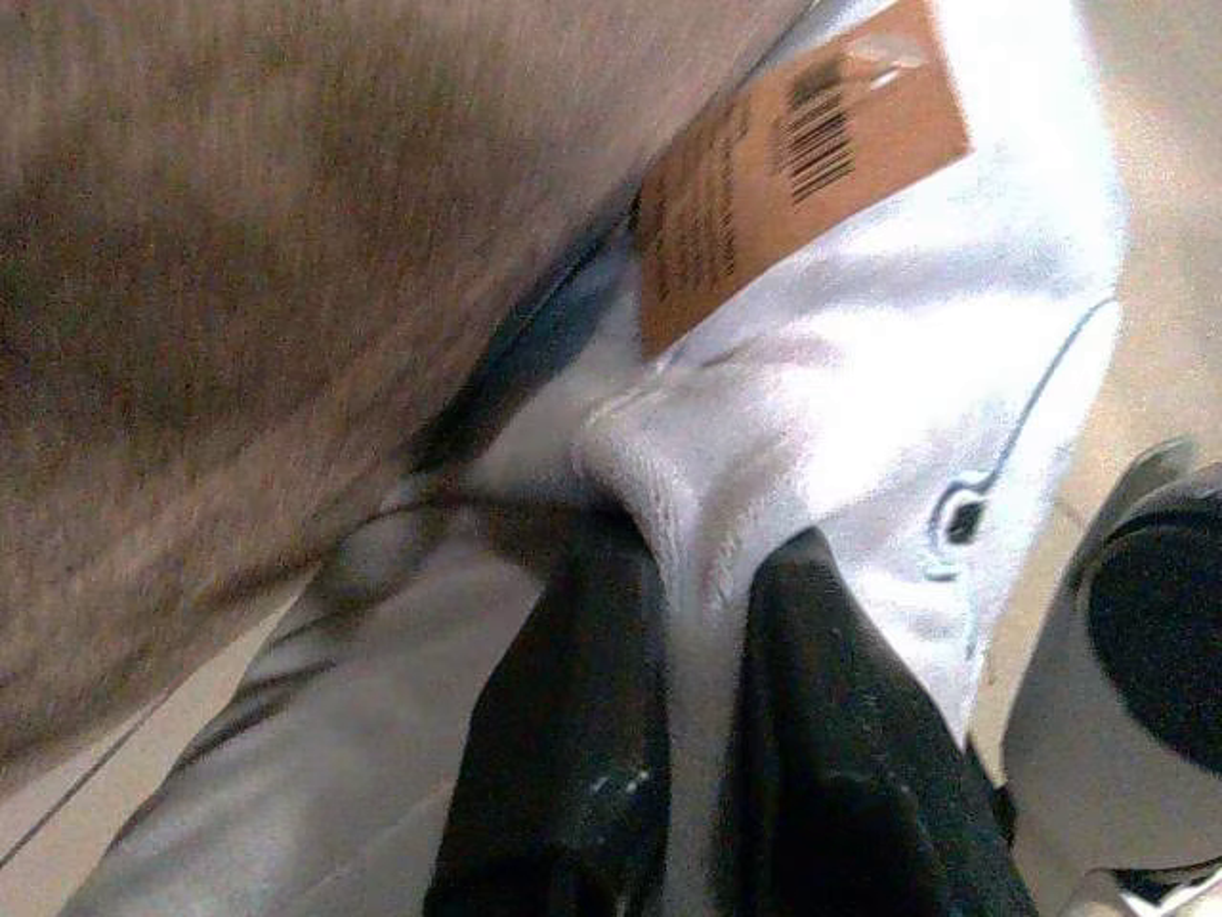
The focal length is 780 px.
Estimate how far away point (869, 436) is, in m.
0.097
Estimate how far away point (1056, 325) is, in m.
0.135
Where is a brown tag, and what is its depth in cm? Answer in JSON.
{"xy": [837, 128], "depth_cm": 11.9}
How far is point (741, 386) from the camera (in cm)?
9.6
